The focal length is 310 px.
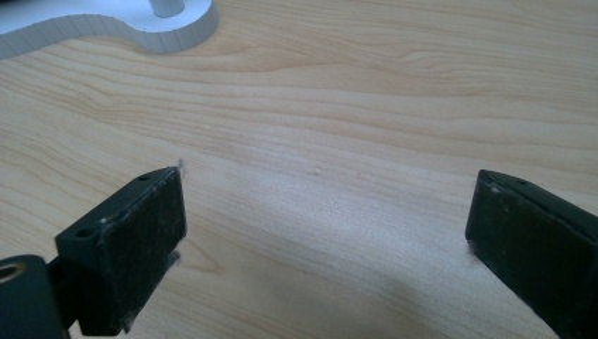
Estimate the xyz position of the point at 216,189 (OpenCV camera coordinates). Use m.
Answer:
(-0.038, 0.010, 0.143)

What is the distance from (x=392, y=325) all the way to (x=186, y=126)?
0.438ft

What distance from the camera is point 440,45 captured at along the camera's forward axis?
0.19m

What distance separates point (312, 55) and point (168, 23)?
0.09 metres

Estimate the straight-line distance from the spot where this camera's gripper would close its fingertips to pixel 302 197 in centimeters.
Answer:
2.9

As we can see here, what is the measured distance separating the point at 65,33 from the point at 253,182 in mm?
176

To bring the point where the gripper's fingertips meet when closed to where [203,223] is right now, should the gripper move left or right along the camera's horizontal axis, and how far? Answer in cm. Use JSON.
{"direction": "left", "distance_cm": 5.0}

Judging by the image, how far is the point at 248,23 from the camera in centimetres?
20.8

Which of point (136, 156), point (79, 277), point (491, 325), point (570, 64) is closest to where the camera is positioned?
point (79, 277)

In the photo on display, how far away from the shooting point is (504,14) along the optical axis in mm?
204

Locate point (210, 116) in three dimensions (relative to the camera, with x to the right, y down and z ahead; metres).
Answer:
(-0.048, -0.029, 0.166)

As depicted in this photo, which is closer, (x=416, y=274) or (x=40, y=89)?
(x=416, y=274)

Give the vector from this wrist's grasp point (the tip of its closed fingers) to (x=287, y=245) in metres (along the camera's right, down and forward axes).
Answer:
(-0.014, 0.025, 0.016)

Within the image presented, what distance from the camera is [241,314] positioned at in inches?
4.51

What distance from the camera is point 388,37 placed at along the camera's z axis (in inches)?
7.71

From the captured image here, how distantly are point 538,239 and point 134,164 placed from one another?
16.0 centimetres

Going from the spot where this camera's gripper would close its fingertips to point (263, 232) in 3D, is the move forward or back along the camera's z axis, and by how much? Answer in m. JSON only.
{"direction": "forward", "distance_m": 0.019}

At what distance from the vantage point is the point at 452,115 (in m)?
0.16

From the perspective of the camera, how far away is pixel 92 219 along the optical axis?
6.4 cm

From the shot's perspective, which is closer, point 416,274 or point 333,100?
point 416,274

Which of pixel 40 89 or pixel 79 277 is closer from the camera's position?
pixel 79 277

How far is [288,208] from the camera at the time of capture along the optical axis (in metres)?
0.14

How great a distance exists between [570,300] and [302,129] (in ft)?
0.40

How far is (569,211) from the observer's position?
6.8cm

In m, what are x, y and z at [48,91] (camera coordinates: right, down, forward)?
(-0.149, -0.046, 0.181)

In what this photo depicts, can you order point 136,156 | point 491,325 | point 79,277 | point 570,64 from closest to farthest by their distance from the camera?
point 79,277, point 491,325, point 136,156, point 570,64

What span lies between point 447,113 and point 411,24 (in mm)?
77
